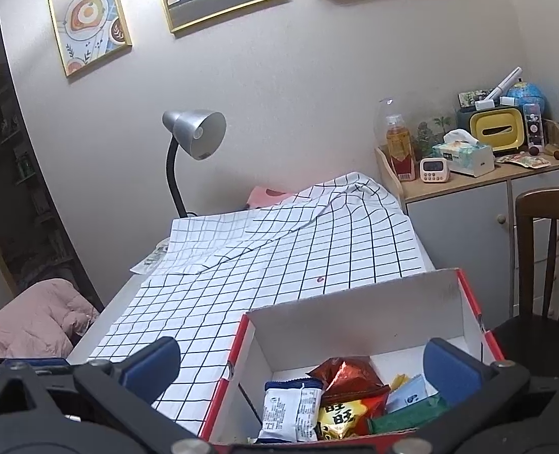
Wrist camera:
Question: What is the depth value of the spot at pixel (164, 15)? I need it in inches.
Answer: ~43.0in.

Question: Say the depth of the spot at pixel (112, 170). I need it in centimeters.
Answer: ~132.3cm.

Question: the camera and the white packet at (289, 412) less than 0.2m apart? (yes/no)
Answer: No.

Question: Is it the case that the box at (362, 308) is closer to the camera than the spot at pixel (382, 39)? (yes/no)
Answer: Yes.

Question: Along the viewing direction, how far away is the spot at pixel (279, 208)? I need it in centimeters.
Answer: ~111.8cm.

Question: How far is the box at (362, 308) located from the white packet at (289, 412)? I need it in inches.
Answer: ~6.8in.

